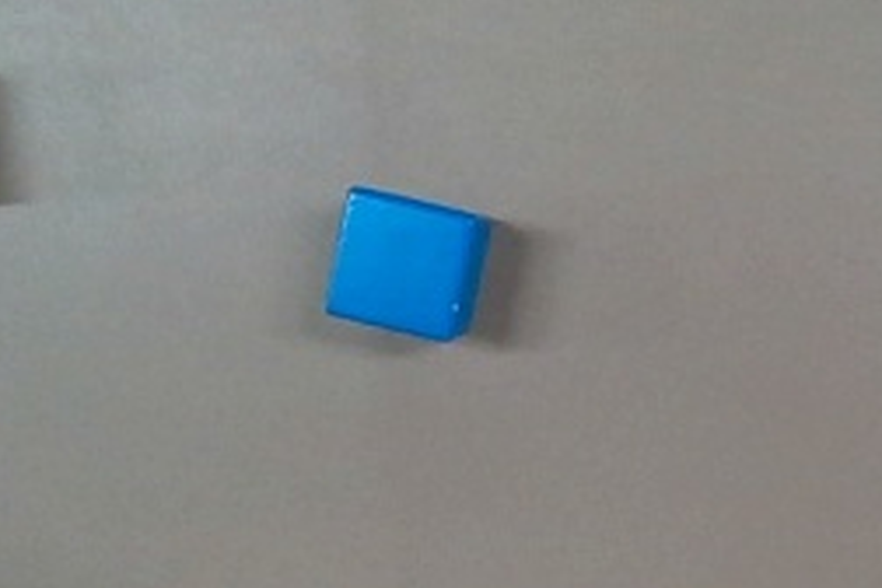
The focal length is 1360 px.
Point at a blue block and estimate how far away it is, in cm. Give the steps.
Position in the image: (407, 253)
Endpoints: (338, 250), (479, 281)
Apparent size = √((479 - 338)² + (281 - 250)²) = 144 px
Physical size ≈ 5.4 cm
Depth = focal length · physical size / apparent size = 1360 · 5.4 / 144 = 51.0 cm
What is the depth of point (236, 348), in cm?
56.9
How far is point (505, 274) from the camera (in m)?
0.56
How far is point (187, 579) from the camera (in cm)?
58.7
